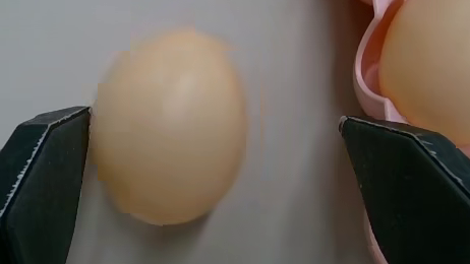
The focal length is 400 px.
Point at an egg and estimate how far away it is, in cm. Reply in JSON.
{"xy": [169, 137], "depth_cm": 8.4}
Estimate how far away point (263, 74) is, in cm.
12.5
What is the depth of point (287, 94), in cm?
12.5
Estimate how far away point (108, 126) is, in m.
0.09
